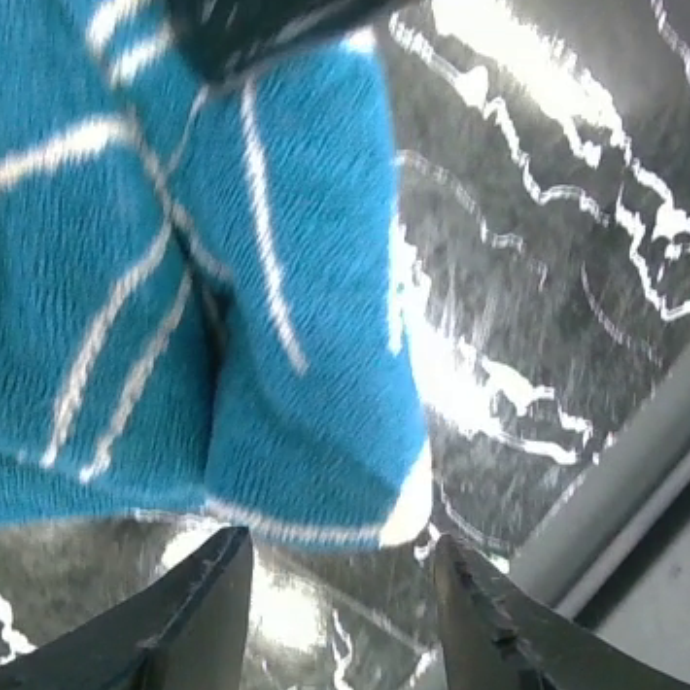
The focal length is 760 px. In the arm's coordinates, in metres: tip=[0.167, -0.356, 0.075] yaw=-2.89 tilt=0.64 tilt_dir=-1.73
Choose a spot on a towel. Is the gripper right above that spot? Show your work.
Towel: pixel (49, 276)
Spot straight below the gripper: (332, 542)
Gap right in the image ≈ -0.051 m
Gap up in the image ≈ 0.053 m
Image right, in the arm's axes = (cos(yaw), sin(yaw)) = (cos(-2.89), sin(-2.89)) = (-0.969, -0.249)
Image up, in the arm's axes = (-sin(yaw), cos(yaw)) = (0.249, -0.969)
Move = gap right · image right + gap up · image up = -0.051 · (-0.969, -0.249) + 0.053 · (0.249, -0.969) = (0.063, -0.039) m
Target = tip + move = (0.167, -0.356) + (0.063, -0.039) = (0.230, -0.395) m
Length of the move = √(0.063² + (-0.039)²) = 0.074 m
Lined up (within 0.02 m)? 0.074 ≥ 0.02, so no
